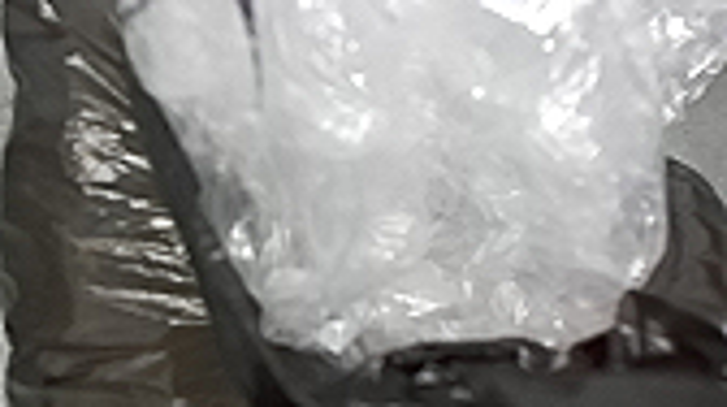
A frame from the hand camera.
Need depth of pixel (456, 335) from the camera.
Roughly 14.7 cm.
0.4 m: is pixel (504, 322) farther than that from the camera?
No.
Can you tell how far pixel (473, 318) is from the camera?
Roughly 14.8 cm.
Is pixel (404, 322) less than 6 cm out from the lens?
No.
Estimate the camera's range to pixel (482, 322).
Roughly 14.7 cm.
